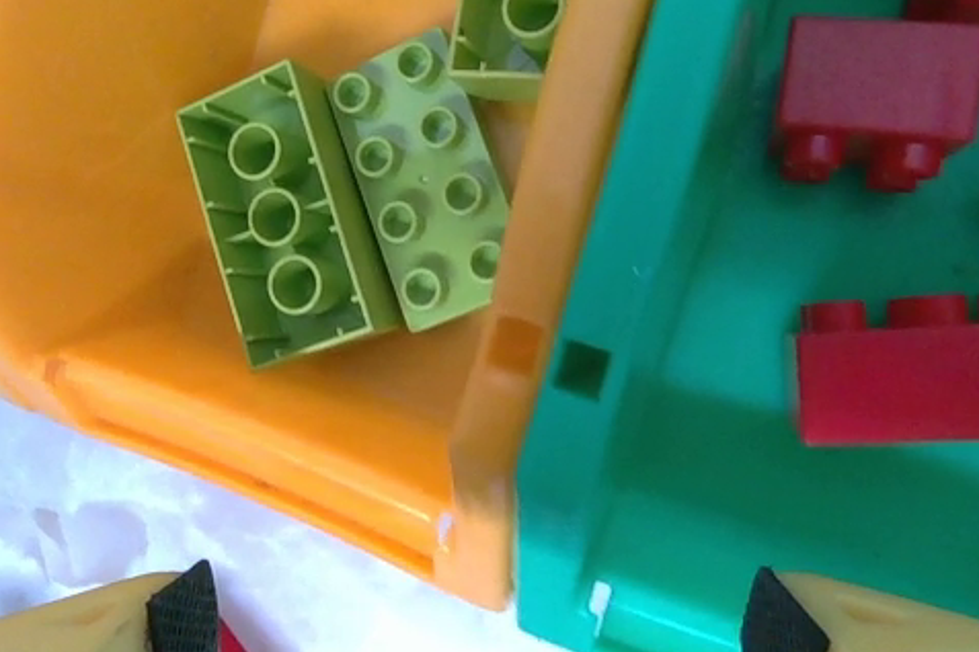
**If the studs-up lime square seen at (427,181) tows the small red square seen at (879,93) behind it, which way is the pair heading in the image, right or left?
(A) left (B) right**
A

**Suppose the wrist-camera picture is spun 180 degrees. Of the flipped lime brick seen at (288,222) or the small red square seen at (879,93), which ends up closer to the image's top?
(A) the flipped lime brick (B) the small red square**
A

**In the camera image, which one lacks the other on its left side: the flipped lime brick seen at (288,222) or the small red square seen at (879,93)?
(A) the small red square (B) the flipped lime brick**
B

